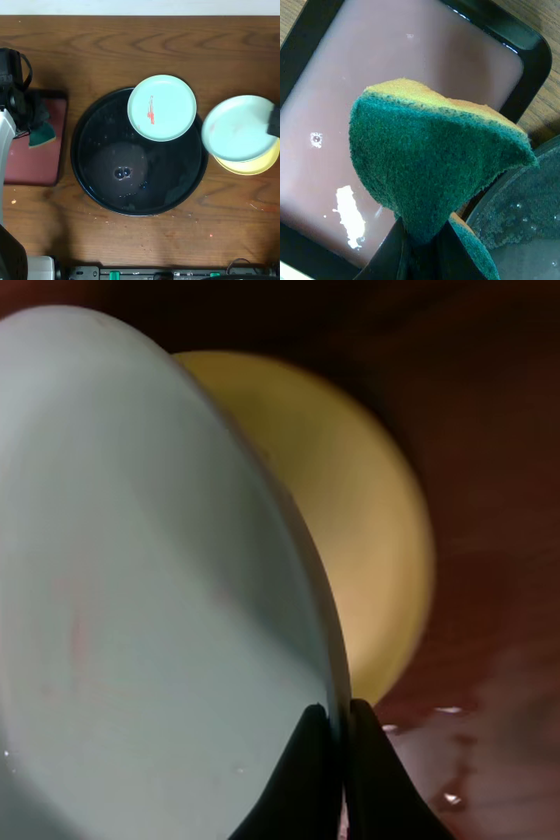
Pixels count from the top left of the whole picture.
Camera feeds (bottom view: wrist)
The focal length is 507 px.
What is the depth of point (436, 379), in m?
0.223
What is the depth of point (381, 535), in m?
0.219
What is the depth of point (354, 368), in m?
0.224
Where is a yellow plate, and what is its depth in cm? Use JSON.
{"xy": [366, 546], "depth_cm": 22.0}
